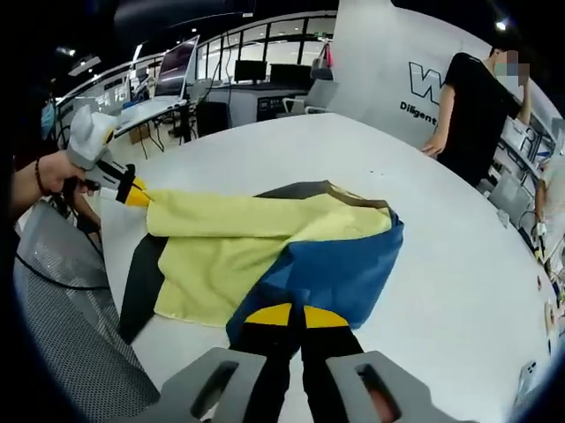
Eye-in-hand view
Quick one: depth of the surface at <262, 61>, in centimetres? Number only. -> 208.2
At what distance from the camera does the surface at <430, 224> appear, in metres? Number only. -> 0.332
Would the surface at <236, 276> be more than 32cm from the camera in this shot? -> no
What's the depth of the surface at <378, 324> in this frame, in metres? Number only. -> 0.181
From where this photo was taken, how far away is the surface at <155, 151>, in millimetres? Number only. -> 2050
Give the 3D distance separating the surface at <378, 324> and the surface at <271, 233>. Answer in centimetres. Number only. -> 17.9
